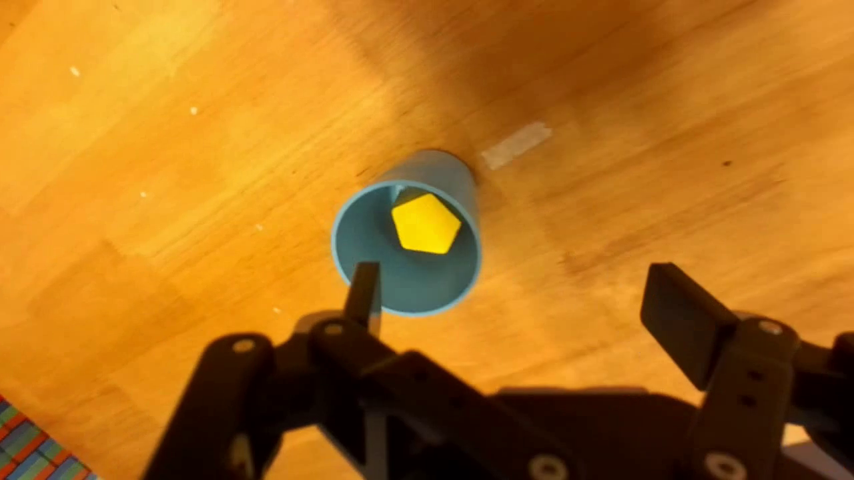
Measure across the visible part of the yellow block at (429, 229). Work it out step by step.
Actual size ≈ 3.6 cm
Endpoints: (416, 197), (439, 253)
Apparent size = √((439 - 416)² + (253 - 197)²) = 61 px
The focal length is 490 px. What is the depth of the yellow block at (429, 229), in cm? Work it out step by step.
Depth = focal length · actual size / apparent size = 490 · 3.6 / 61 = 28.9 cm
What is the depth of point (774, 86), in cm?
28.2
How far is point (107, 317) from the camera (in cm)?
45.8
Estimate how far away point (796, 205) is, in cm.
31.1
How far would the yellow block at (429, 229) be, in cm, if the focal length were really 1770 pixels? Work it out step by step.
Depth = focal length · actual size / apparent size = 1770 · 3.6 / 61 = 104.5 cm
